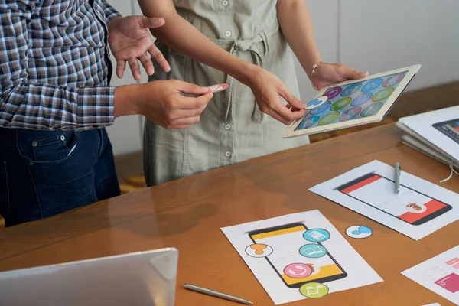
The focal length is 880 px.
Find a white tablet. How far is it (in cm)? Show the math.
Location: (353, 102)
Edge pixels: (283, 135), (419, 68)
Apparent size = sqrt((419 - 283)^2 + (135 - 68)^2) = 152 px
Actual size ≈ 26.3 cm
Distance from the camera = focal length * actual size / apparent size = 880 * 26.3 / 152 = 152.3 cm
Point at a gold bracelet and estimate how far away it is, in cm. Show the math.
Location: (312, 74)
Edge pixels: (312, 87), (317, 63)
Apparent size = sqrt((317 - 312)^2 + (87 - 63)^2) = 25 px
Actual size ≈ 4.8 cm
Distance from the camera = focal length * actual size / apparent size = 880 * 4.8 / 25 = 169.0 cm
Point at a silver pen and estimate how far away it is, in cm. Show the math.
Location: (398, 177)
Edge pixels: (397, 193), (398, 163)
Apparent size = sqrt((398 - 397)^2 + (193 - 163)^2) = 30 px
Actual size ≈ 5.5 cm
Distance from the camera = focal length * actual size / apparent size = 880 * 5.5 / 30 = 161.3 cm
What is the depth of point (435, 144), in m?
1.639
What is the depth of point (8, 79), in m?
1.404
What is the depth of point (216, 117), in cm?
174.0
